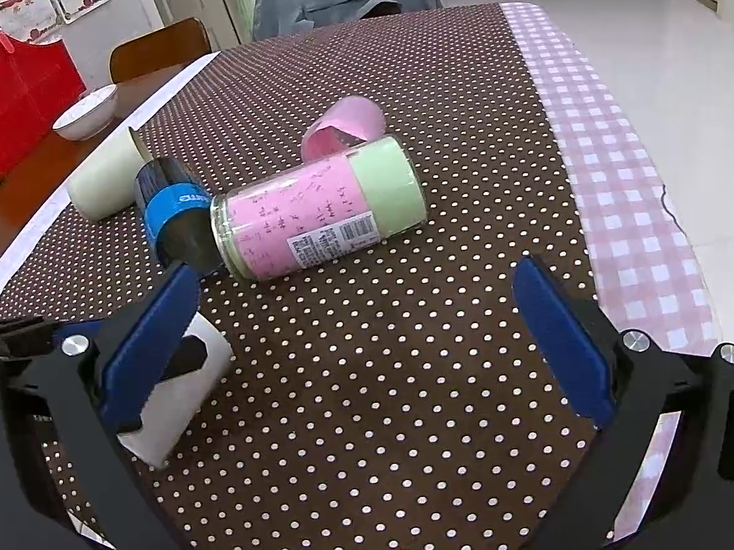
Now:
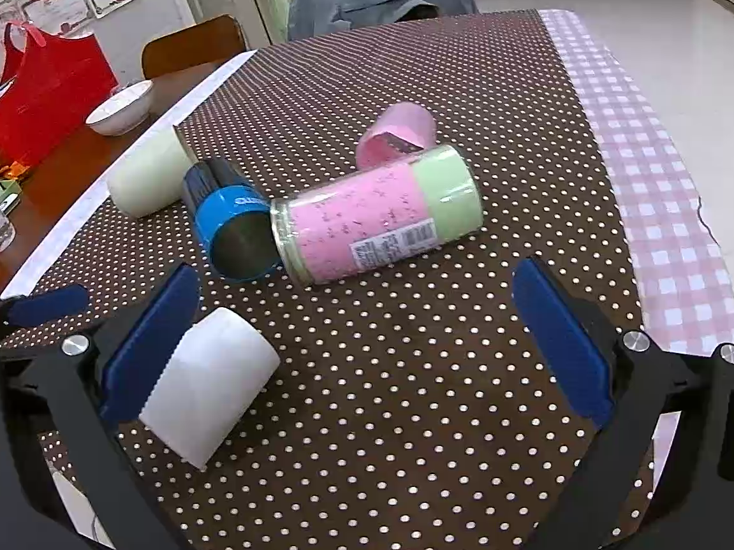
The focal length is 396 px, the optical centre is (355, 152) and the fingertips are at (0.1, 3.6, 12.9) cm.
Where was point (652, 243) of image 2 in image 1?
[611, 233]
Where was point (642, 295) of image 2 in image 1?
[600, 287]
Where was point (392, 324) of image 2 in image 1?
[335, 321]
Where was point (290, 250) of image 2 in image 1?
[229, 247]
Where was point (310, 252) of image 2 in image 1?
[248, 247]
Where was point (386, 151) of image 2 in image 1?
[334, 145]
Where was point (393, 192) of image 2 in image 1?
[330, 185]
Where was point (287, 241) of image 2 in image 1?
[226, 237]
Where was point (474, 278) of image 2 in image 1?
[419, 273]
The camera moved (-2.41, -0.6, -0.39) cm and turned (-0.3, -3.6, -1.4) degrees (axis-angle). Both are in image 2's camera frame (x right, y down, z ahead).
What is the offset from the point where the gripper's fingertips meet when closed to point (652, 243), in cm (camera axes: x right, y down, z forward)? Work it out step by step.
In image 1: (611, 233)
Lens distortion: too large to triangulate
Depth by eye ≈ 20.9 cm
Right of the camera ≈ 20.4 cm
Down from the camera ≈ 6.3 cm
Offset = (right, down, depth) - fingertips = (20.4, 6.3, 20.9) - (0.1, 3.6, 12.9) = (20.3, 2.7, 8.0) cm
Would the fingertips close on that exact spot? no
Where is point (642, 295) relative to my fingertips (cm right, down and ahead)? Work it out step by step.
In image 1: (600, 287)
Lens distortion: too large to triangulate
Depth by eye ≈ 18.4 cm
Right of the camera ≈ 17.7 cm
Down from the camera ≈ 8.9 cm
Offset = (right, down, depth) - fingertips = (17.7, 8.9, 18.4) - (0.1, 3.6, 12.9) = (17.6, 5.3, 5.5) cm
Would the fingertips close on that exact spot? no
